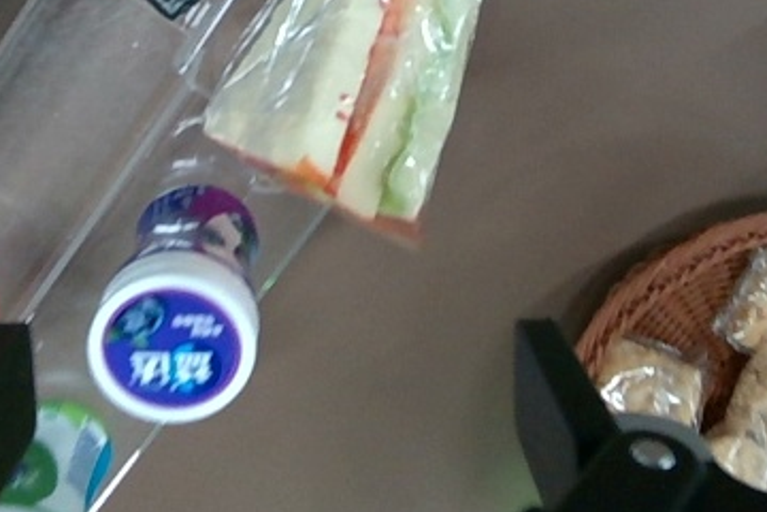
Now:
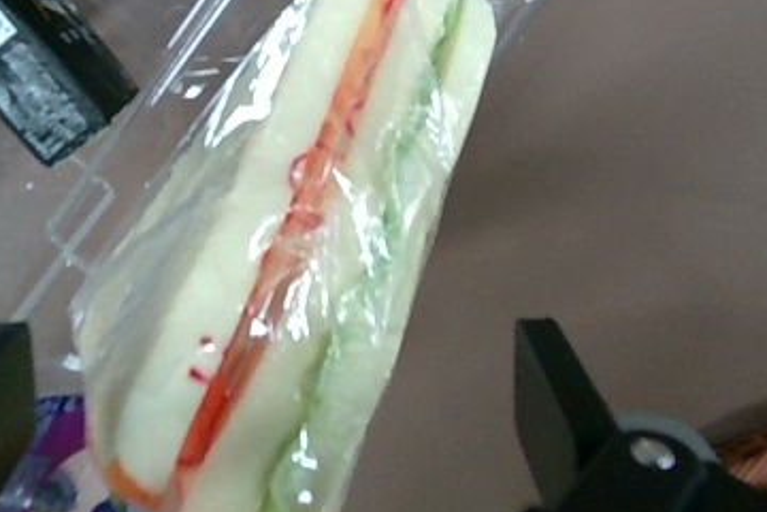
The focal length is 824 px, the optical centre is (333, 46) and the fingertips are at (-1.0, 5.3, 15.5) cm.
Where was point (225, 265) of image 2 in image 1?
[350, 53]
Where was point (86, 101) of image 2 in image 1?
out of view
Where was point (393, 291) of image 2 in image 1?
[450, 74]
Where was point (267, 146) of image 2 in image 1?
out of view
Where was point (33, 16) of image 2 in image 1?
out of view
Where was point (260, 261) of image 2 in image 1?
[369, 52]
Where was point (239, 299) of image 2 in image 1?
[360, 74]
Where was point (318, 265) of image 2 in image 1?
[404, 56]
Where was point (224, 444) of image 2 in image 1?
[358, 157]
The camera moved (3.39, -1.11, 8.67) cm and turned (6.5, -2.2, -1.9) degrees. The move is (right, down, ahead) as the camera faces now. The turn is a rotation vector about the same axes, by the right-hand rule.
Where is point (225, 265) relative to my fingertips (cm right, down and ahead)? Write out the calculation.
Same point in image 1: (350, 53)
Lens distortion: small
Without the rotation = (350, 53) rotated by (-6.5, 2.2, 1.9) degrees = (380, 148)
Disparity in x = 380 - 225 = 155 px
Pixels from centre = 380 - 333 = 47 px
Depth = (focal length · move right - pixels from centre · move ahead) / disparity = (824 · 3.39 - 47 · 8.67) / 155 = (2793.36 - 407.49) / 155 = 2385.87 / 155 = 15.4 cm
Right of the camera = (x - centre x) · depth / focal length = (225 - 333) · 15.4 / 824 = -2.0 cm
Down from the camera = (y - centre y) · depth / focal length = (265 - 46) · 15.4 / 824 = 4.1 cm
Offset = (right, down, depth) - fingertips = (-2.0, 4.1, 15.4) - (-1.0, 5.3, 15.5) = (-1.0, -1.2, -0.1) cm
Is that point where the fingertips would close? maybe
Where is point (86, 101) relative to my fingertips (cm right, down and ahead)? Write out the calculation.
Same point in image 1: out of view, so can't triangulate
Depth by eye ≈ 24.8 cm
Right of the camera = (x - centre x) · depth / focal length = (86 - 333) · 24.8 / 824 = -7.4 cm
Down from the camera = (y - centre y) · depth / focal length = (101 - 46) · 24.8 / 824 = 1.7 cm
Offset = (right, down, depth) - fingertips = (-7.4, 1.7, 24.8) - (-1.0, 5.3, 15.5) = (-6.4, -3.6, 9.3) cm
Is that point where the fingertips would close? no
